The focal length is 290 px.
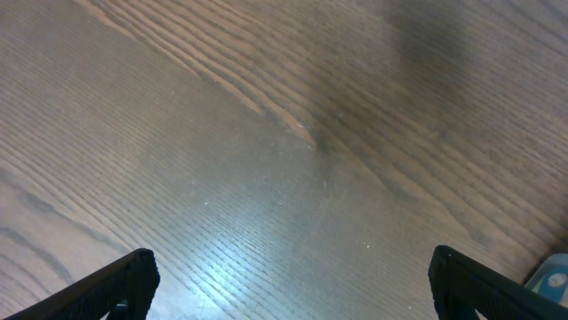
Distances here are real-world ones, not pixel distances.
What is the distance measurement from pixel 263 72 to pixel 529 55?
0.252 meters

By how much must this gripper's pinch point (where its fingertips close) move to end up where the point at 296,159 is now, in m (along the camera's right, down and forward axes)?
(0.011, -0.035, 0.182)

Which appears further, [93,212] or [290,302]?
[93,212]

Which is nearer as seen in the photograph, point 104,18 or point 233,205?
point 233,205

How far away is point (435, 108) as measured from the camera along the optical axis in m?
0.271

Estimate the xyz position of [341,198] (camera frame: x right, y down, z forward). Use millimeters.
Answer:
(52, 36, 272)

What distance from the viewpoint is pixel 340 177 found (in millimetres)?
273

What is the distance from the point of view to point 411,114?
0.272m

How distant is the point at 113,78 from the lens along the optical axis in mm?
298

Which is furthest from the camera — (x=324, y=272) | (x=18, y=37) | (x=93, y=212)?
(x=18, y=37)

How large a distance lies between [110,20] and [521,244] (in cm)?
46.0

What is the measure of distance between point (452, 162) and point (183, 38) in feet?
0.955

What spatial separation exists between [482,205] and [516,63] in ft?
0.452

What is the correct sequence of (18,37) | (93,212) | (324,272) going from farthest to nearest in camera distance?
(18,37) > (93,212) > (324,272)

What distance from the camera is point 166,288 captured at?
10.95 inches

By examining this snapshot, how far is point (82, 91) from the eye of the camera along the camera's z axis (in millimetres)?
300

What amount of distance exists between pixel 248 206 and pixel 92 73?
217 mm

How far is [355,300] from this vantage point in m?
0.264

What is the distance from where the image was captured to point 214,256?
0.908 feet

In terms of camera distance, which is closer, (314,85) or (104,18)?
(314,85)

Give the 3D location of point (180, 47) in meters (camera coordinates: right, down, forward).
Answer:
(-0.108, -0.116, 0.295)

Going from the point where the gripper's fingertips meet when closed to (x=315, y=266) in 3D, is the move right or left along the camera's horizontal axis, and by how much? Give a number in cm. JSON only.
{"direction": "right", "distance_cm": 2.8}

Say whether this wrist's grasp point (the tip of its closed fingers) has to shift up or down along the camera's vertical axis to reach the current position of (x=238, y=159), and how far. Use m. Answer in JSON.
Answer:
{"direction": "up", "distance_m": 0.035}

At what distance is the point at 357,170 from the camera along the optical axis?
272 mm

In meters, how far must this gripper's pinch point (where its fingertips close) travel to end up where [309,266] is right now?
0.187

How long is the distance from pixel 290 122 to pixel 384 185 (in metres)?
0.107

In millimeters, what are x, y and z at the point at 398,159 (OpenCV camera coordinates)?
(106, -1, 270)
